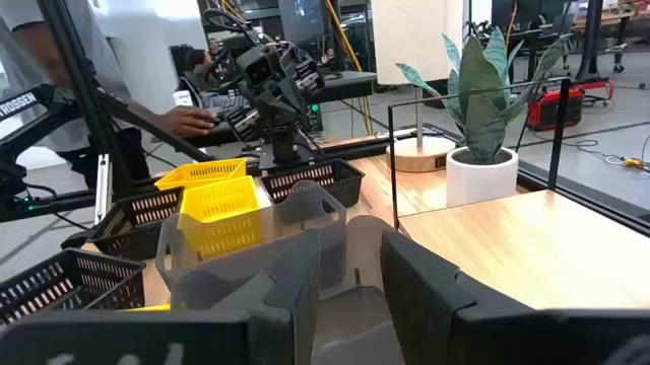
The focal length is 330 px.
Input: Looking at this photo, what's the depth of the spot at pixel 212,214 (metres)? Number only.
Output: 0.562
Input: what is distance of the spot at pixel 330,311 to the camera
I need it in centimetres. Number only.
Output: 33.4
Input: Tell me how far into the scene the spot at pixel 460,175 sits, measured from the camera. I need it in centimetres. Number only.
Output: 46.2
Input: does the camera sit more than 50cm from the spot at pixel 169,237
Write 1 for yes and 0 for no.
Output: 0
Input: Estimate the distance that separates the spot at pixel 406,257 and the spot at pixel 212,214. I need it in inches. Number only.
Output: 20.6
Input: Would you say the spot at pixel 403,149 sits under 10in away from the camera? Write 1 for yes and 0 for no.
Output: 0
